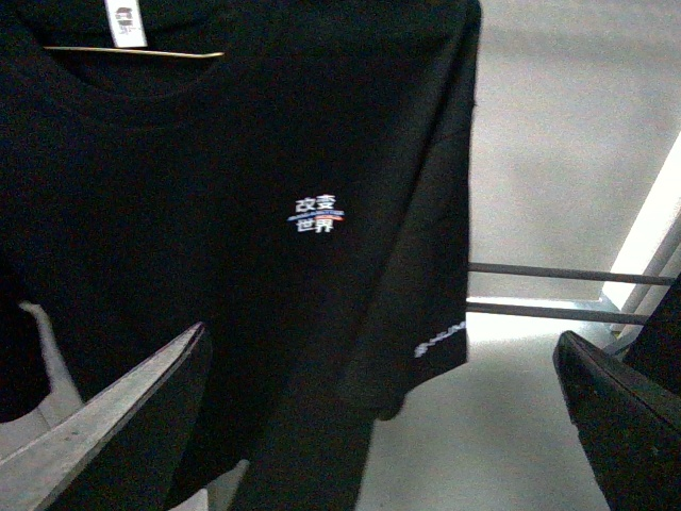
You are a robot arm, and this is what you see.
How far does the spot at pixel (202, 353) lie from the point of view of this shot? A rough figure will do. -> 0.09 m
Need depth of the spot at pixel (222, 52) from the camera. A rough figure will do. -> 0.27 m
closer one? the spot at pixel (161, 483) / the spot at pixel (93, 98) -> the spot at pixel (161, 483)
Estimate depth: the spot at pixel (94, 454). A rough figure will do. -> 0.06 m
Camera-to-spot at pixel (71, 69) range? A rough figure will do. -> 0.26 m
